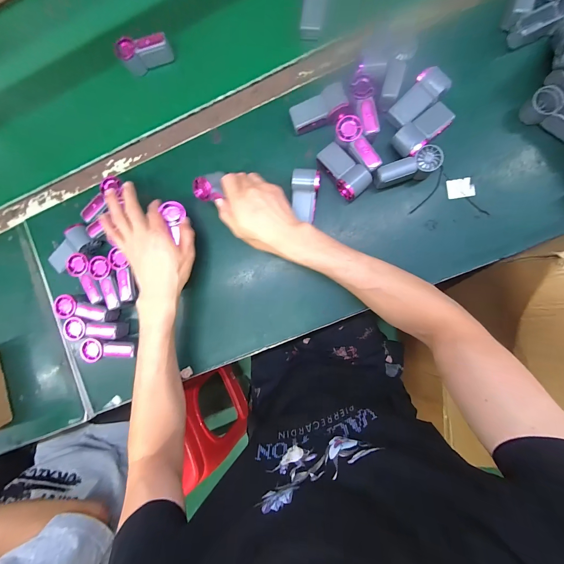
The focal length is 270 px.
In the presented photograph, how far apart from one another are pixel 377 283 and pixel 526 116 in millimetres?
361

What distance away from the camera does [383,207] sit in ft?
1.492

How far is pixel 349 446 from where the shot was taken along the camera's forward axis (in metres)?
0.318

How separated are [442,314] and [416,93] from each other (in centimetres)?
33.9

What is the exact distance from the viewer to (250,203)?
1.227 feet

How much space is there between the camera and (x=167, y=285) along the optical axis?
0.404 m

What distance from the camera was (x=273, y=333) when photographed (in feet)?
1.555

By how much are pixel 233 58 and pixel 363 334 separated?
0.620 metres

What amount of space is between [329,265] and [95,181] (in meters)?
0.469

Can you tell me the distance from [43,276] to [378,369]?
0.663 metres

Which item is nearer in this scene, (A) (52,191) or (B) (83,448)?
(A) (52,191)

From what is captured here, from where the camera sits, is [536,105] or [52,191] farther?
[52,191]

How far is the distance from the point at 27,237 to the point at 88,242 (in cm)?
15.8

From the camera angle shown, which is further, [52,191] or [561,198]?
[52,191]

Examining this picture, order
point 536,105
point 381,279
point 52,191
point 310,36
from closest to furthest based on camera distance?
point 381,279 → point 536,105 → point 310,36 → point 52,191

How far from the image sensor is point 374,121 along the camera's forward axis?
42.0cm

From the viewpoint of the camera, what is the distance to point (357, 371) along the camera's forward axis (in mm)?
521

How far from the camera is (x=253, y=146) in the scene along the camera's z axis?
1.573 feet

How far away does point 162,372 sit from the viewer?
0.403 m

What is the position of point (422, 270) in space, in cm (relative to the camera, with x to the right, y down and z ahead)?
(23.2, -1.9, 44.7)

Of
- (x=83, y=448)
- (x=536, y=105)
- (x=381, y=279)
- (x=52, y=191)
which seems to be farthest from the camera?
(x=83, y=448)

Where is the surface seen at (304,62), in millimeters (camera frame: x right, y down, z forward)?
(40, -387, 476)

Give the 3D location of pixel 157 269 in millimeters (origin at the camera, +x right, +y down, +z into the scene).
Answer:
(-186, -18, 402)
